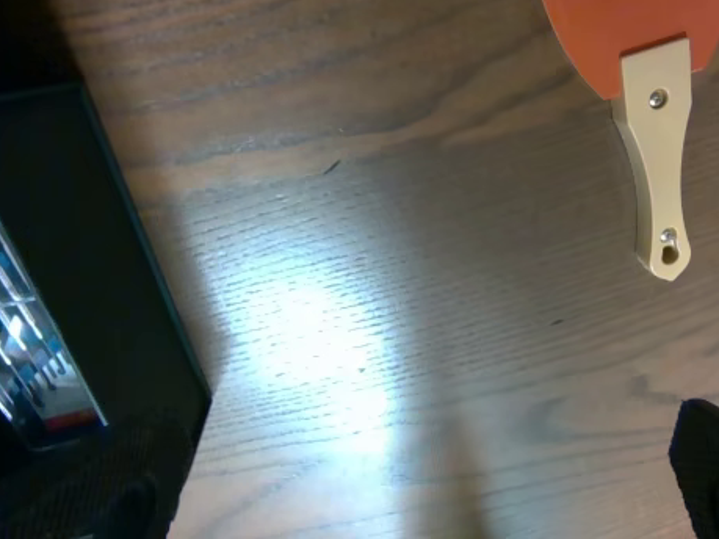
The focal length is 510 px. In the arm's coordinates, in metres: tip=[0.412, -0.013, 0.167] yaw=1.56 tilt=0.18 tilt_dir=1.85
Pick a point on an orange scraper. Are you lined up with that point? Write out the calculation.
Orange scraper: at (638, 22)
Where the gripper would land: (369, 194)
Offset right in the picture ≈ 0.124 m
Offset up in the picture ≈ 0.081 m
Picture right, in the arm's axes = (cos(yaw), sin(yaw)) = (cos(1.56), sin(1.56)) = (0.011, 1.000)
Picture up, in the arm's axes = (-sin(yaw), cos(yaw)) = (-1.000, 0.011)
Move = offset right · picture right + offset up · picture up = 0.124 · (0.011, 1.000) + 0.081 · (-1.000, 0.011) = (-0.080, 0.125) m
New position = tip + move = (0.412, -0.013) + (-0.080, 0.125) = (0.332, 0.112) m
Distance to move = √((-0.080)² + 0.125²) = 0.148 m
Lined up (within 0.02 m)? 0.148 ≥ 0.02, so no
